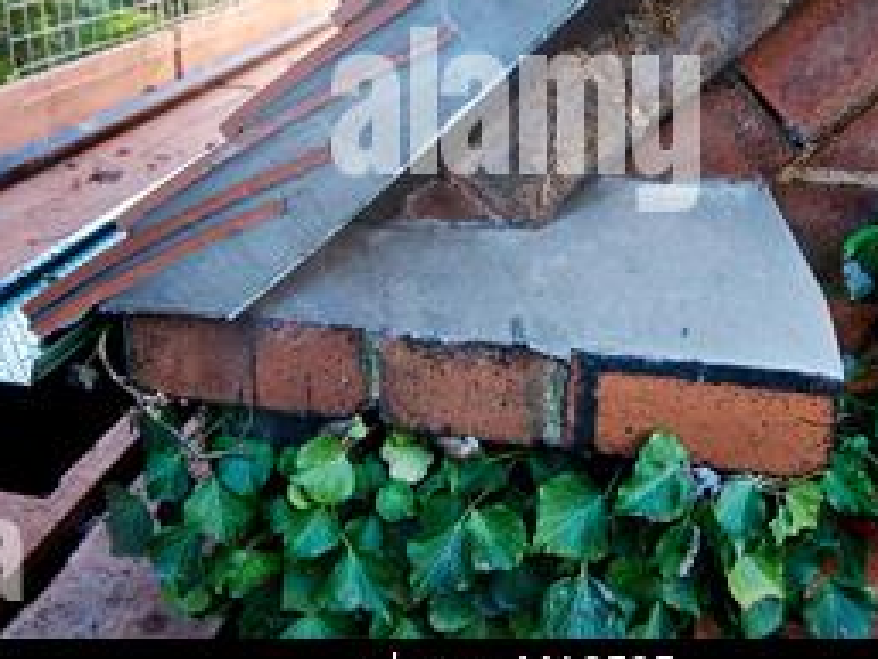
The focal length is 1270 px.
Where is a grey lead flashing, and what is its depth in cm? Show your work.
Position in the image: (589, 288)
Edges: (261, 302), (821, 295)
Size in pixels = √((821 - 261)² + (302 - 295)²) = 560 px
Real size ≈ 36.6 cm
Depth = focal length × real size / size in pixels = 1270 × 36.6 / 560 = 83.0 cm
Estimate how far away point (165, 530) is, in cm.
92.2
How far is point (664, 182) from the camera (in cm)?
91.8
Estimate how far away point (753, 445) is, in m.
0.80
